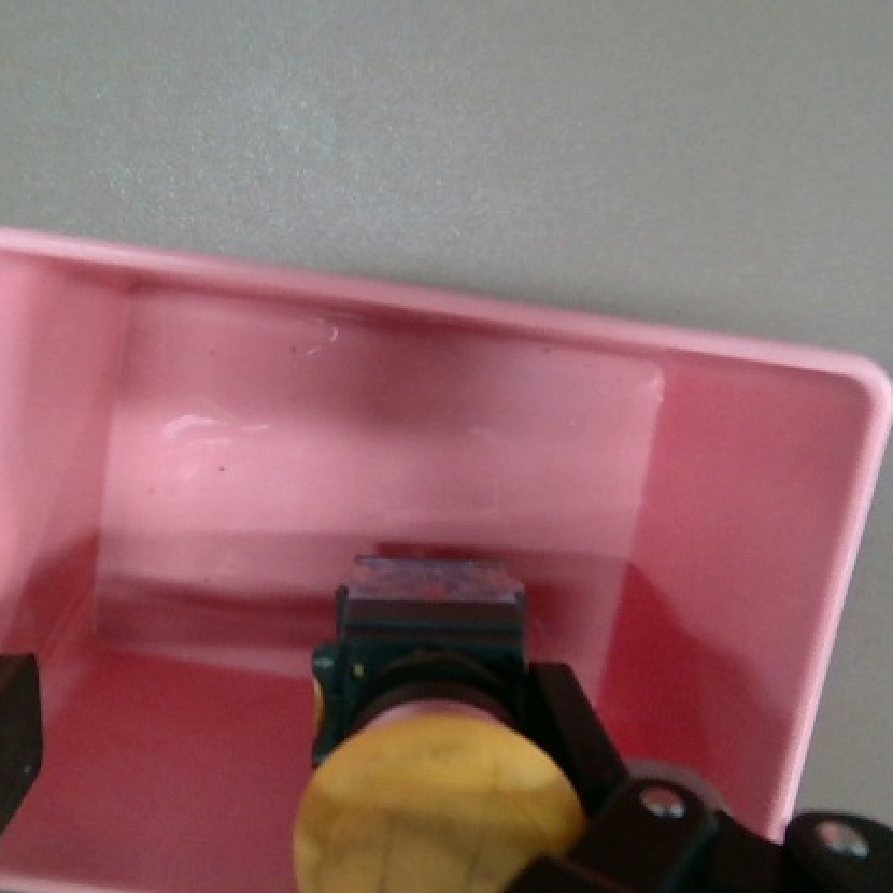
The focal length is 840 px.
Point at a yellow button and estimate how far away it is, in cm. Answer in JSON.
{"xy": [435, 808], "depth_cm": 11.3}
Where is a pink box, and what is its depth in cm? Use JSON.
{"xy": [18, 485], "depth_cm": 15.0}
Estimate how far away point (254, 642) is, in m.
0.205
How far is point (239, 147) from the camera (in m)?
0.189
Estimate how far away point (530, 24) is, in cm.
18.5
